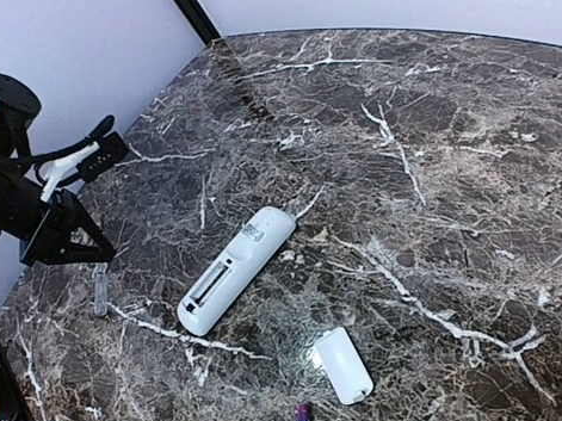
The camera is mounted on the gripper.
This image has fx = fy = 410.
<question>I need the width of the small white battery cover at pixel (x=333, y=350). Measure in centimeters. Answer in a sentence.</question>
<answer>The breadth of the small white battery cover at pixel (x=333, y=350) is about 2.7 centimeters.</answer>
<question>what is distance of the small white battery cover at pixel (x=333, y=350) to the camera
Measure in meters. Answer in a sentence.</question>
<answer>The distance between the lens and the small white battery cover at pixel (x=333, y=350) is 0.310 meters.</answer>
